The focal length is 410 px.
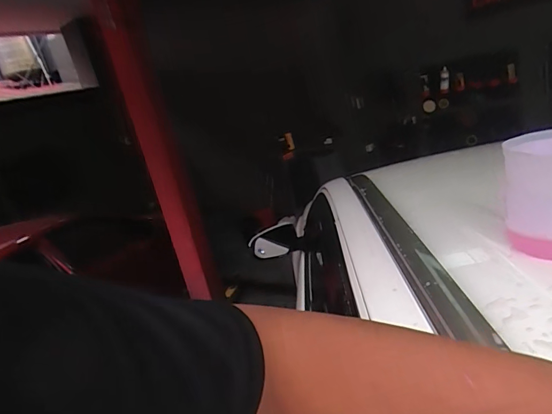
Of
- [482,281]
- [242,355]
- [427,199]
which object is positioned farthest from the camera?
[427,199]

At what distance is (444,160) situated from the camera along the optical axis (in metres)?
1.28

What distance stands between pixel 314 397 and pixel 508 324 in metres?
0.31

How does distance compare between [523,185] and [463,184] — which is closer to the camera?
[523,185]

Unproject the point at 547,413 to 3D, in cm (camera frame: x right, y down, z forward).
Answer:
(18.6, 14.2, 27.4)

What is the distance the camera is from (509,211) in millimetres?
618

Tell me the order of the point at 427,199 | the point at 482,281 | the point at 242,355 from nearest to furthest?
1. the point at 242,355
2. the point at 482,281
3. the point at 427,199

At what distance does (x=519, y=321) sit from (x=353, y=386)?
30.3 cm

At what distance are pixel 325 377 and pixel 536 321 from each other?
32.9 cm

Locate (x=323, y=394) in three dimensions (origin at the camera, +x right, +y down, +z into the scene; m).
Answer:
(0.036, 0.138, 0.299)

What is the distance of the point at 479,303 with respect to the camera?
53.4 cm

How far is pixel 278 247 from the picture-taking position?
6.451 feet

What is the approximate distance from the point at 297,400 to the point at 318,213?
1.48m

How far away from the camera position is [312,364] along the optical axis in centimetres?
30.3

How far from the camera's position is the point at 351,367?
0.30 m

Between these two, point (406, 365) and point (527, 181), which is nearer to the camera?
point (406, 365)

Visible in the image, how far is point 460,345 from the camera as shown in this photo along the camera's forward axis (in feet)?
1.05

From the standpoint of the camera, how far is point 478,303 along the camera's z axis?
0.53 metres

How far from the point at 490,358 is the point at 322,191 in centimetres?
118.1

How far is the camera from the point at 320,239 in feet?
5.94

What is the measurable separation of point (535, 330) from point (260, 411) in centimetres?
35.0

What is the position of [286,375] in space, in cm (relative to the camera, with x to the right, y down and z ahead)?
(0.9, 12.6, 30.5)

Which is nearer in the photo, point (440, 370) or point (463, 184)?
point (440, 370)
